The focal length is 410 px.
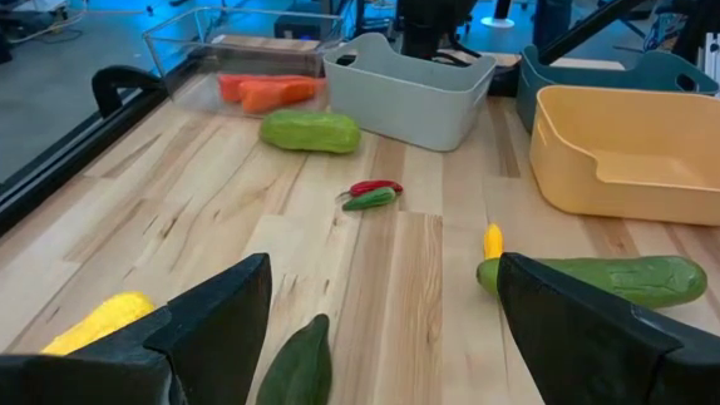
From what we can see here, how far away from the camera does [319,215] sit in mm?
400

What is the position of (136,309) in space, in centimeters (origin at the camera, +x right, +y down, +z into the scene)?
(-15.0, 7.1, 26.6)

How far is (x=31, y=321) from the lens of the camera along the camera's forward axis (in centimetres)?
29.6

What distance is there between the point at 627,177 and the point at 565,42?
8.75 inches

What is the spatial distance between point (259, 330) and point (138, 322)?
1.29 inches

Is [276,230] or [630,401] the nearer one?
[630,401]

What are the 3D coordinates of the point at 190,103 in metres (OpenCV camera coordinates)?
(-0.241, -0.141, 0.568)

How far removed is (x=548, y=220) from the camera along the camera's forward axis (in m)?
0.403

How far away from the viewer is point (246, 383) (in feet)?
0.292

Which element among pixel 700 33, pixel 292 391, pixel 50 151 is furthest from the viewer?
pixel 50 151

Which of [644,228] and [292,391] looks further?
[644,228]

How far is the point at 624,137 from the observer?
1.570ft

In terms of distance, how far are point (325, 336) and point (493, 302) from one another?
0.139 m

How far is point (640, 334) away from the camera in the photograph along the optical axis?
0.064 m

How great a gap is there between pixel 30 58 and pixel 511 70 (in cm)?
360.4

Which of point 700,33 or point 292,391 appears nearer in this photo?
point 292,391

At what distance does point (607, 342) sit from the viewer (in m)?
0.069

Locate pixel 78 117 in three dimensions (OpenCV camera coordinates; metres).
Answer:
(-1.604, -0.486, 2.245)

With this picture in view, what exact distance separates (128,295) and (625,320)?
291mm

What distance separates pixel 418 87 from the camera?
0.446m

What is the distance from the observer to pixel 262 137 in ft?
1.614

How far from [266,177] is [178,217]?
102mm

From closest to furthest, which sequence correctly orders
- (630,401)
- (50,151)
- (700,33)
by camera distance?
(630,401) → (700,33) → (50,151)
